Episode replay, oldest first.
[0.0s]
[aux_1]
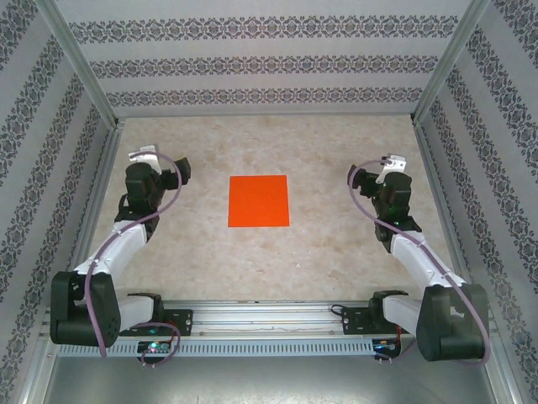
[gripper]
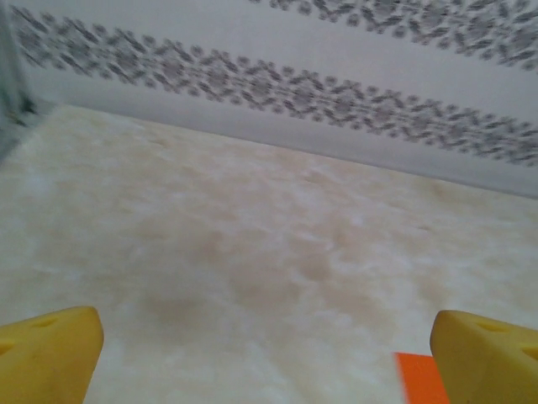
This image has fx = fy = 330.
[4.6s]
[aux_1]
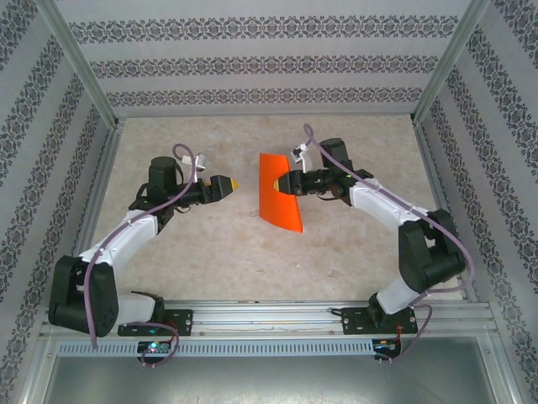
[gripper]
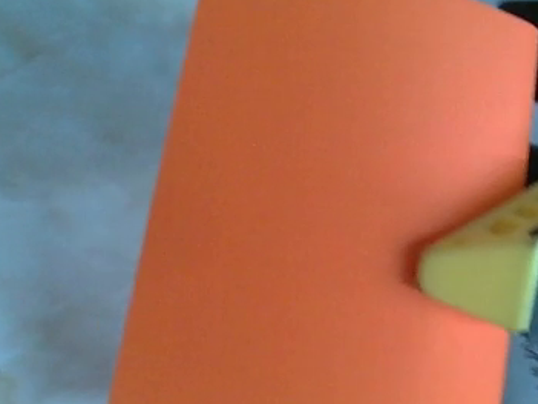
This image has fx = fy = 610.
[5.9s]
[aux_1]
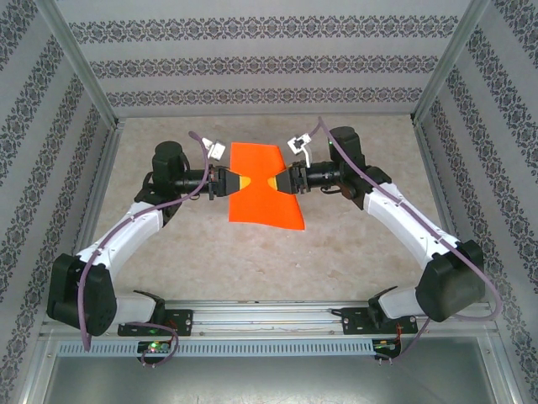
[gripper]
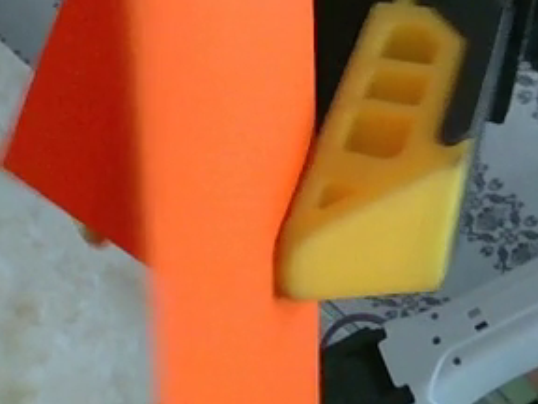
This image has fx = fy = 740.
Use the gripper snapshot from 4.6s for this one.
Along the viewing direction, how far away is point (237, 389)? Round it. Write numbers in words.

nineteen centimetres

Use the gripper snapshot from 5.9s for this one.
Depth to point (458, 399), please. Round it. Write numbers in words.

forty-nine centimetres

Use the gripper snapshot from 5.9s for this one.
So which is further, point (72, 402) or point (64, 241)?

point (64, 241)

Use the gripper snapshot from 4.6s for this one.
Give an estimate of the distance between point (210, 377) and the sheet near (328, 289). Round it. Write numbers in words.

five centimetres

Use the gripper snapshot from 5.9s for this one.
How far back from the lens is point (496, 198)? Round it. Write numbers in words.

seventy-eight centimetres

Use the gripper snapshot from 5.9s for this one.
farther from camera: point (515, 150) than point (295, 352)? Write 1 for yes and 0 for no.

1

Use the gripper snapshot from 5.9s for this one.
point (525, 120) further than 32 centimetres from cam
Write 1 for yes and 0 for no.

1

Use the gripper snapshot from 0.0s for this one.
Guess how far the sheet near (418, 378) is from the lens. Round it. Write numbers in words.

twenty-nine centimetres

